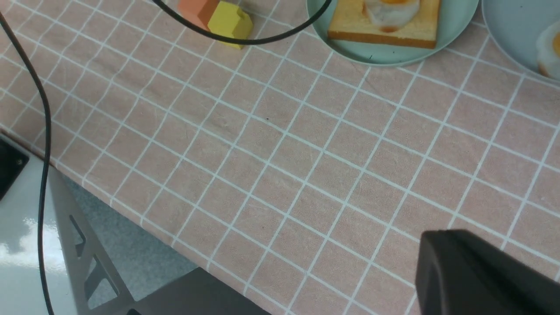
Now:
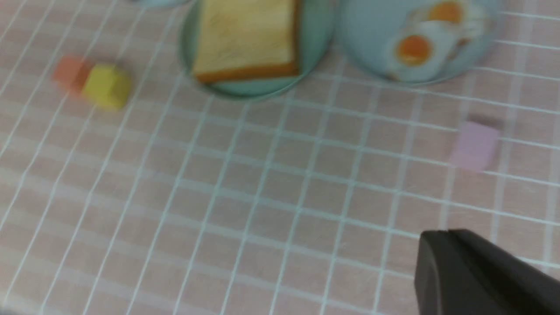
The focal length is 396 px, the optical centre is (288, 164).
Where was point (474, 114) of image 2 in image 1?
out of view
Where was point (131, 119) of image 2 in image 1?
[248, 61]
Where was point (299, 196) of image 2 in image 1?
[409, 177]
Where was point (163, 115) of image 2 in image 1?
[281, 64]
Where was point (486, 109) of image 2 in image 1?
out of view
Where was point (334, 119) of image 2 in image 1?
[463, 104]
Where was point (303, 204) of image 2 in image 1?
[412, 188]
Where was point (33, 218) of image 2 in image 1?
[142, 138]
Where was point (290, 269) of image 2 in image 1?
[385, 248]
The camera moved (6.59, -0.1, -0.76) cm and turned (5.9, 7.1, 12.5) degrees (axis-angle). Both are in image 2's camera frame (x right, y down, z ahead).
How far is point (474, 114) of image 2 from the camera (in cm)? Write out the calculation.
In image 1: out of view, so can't triangulate
Depth ≈ 42.8 cm
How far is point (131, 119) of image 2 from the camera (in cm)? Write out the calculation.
In image 1: (248, 61)
Lens distortion: small
Corrected for the turn = (248, 61) rotated by (-5.9, -7.1, -12.5) degrees = (182, 118)
Shift in x = 182 - 131 = 51 px
Pixels from centre = 182 - 288 = -106 px
Depth = (focal length × move right - pixels from centre × move ahead) / shift = (396 × 6.59 - (-106) × (-0.76)) / 51 = (2609.64 - 80.56) / 51 = 2529.08 / 51 = 49.6 cm
